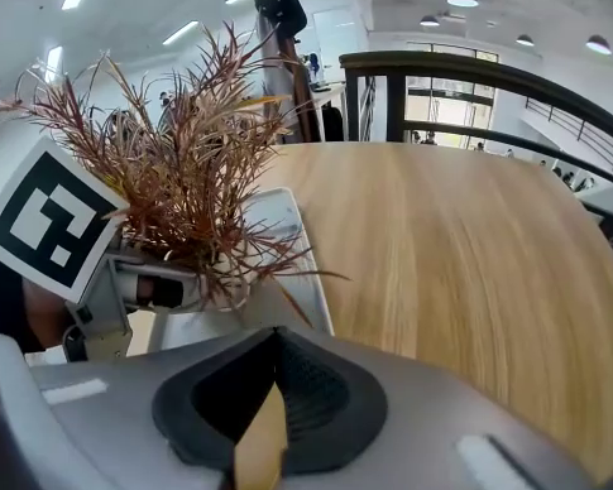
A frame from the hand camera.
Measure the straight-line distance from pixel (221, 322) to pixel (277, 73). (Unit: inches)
The distance is about 37.6in.

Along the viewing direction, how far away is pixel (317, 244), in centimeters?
Somewhere near 29.1cm.

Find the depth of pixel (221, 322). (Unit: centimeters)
About 21.9cm.

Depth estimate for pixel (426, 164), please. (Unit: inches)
16.2in from the camera.

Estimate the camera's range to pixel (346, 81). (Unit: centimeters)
The camera is 50.4cm from pixel (346, 81).

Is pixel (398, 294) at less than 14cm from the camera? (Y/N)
N.

